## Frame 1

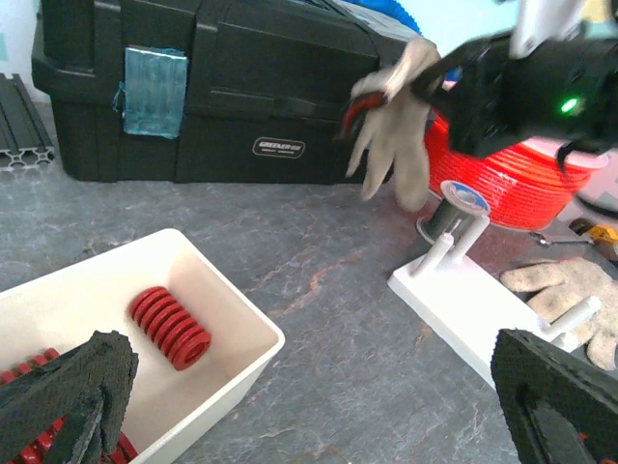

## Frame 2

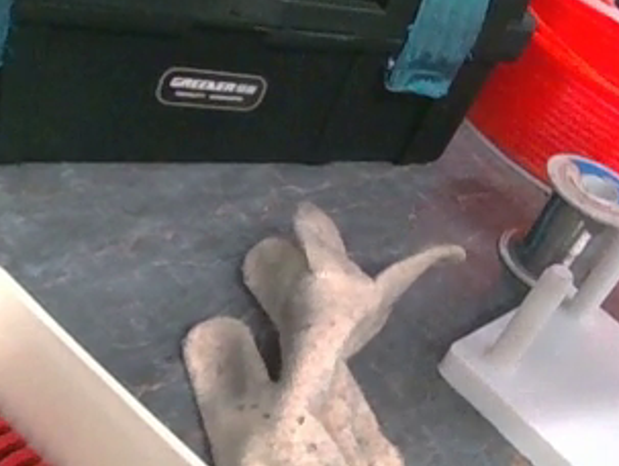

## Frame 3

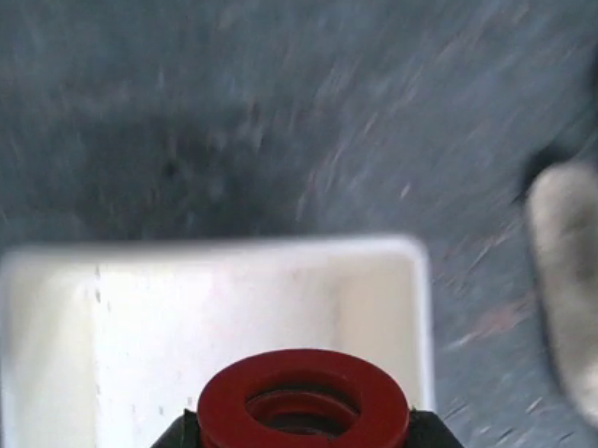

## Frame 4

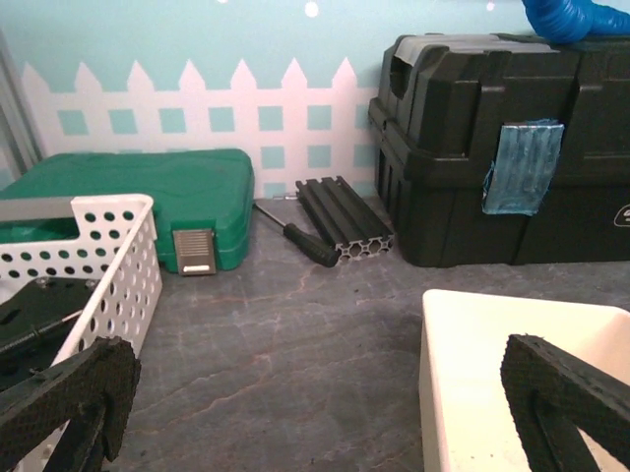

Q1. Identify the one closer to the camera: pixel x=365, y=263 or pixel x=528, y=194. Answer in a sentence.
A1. Between pixel x=365, y=263 and pixel x=528, y=194, the one more in the foreground is pixel x=528, y=194.

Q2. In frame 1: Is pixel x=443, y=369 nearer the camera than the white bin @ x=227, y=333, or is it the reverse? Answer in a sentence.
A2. Comparing pixel x=443, y=369 with the white bin @ x=227, y=333, the nearer to the camera is the white bin @ x=227, y=333.

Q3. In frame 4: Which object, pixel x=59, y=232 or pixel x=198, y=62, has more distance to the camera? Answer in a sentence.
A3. Seen from the camera, of pixel x=59, y=232 and pixel x=198, y=62 the further one is pixel x=198, y=62.

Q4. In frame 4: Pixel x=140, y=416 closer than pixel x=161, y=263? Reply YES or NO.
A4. YES

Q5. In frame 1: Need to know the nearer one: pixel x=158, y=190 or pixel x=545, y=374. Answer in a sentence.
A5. When pixel x=158, y=190 and pixel x=545, y=374 are compared by distance to the camera, the closer is pixel x=545, y=374.

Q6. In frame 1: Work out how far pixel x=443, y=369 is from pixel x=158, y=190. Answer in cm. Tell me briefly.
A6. The Euclidean distance from pixel x=443, y=369 to pixel x=158, y=190 measures 32.1 centimeters.

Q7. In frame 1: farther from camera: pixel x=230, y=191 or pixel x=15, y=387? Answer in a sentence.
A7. Between pixel x=230, y=191 and pixel x=15, y=387, the more distant from the lens is pixel x=230, y=191.

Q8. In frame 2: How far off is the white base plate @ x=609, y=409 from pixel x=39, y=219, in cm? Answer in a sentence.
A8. The actual distance between pixel x=39, y=219 and the white base plate @ x=609, y=409 is close to 29.3 centimeters.

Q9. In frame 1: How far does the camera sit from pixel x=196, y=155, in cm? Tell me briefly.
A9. Measured from the camera, pixel x=196, y=155 is 38.0 centimeters away.

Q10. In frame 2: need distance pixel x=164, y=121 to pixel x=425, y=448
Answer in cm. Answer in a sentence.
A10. The segment joining pixel x=164, y=121 and pixel x=425, y=448 has a length of 21.6 centimeters.

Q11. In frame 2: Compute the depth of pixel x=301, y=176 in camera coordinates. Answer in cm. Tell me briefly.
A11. The range from the camera to pixel x=301, y=176 is 49.0 centimeters.

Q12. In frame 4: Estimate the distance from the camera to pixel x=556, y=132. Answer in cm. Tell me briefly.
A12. Pixel x=556, y=132 lies at roughly 28.0 centimeters from the camera.

